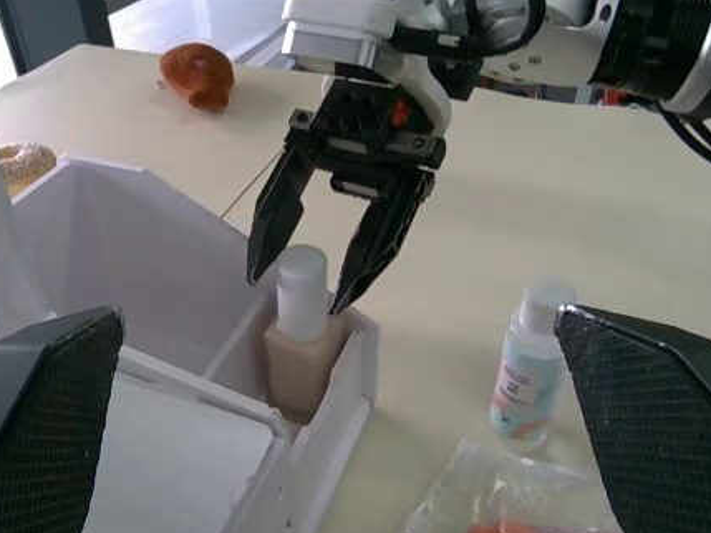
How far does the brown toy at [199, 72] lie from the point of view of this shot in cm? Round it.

70 centimetres

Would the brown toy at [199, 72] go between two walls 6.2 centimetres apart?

no

